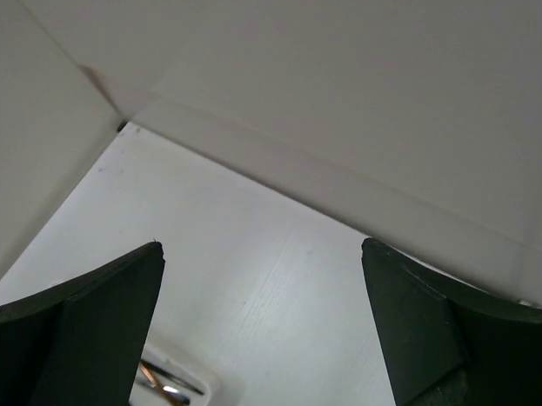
range to the surface at (291, 180) = 52 cm.
nearest to cam (the surface at (478, 95)|the surface at (384, 372)) = The surface at (478, 95).
depth to the surface at (512, 248) = 37 cm.
nearer to lens (the surface at (279, 360) / the surface at (415, 309)) = The surface at (415, 309).
depth at the surface at (535, 23) = 18 cm.
